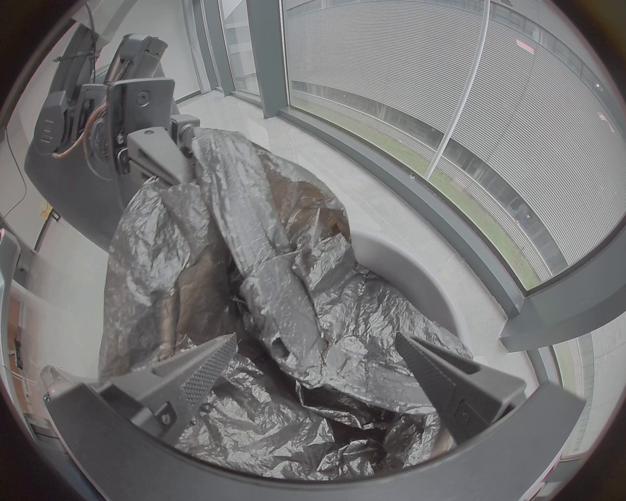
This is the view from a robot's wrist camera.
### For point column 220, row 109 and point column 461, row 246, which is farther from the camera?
point column 220, row 109

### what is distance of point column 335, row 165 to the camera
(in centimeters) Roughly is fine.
55 centimetres

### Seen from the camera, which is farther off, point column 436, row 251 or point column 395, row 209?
point column 395, row 209

